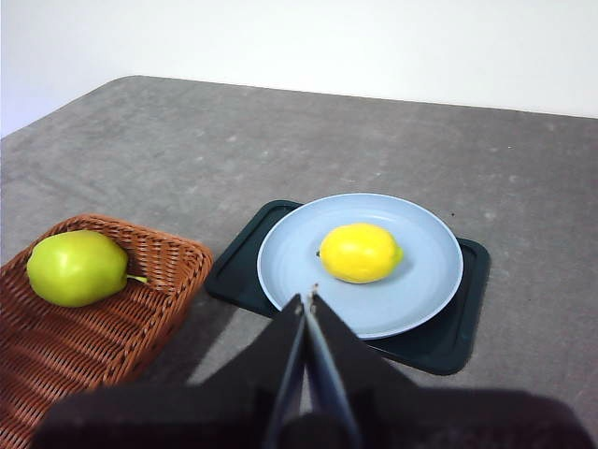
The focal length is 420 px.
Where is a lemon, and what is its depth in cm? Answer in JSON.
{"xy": [360, 253], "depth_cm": 38.5}
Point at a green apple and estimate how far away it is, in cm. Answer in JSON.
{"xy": [77, 269], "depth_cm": 38.4}
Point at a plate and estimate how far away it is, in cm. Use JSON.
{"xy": [426, 280], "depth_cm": 41.1}
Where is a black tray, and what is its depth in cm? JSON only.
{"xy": [448, 340], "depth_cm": 36.5}
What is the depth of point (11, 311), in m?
0.40
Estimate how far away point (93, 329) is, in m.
0.40
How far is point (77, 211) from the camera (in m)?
0.58
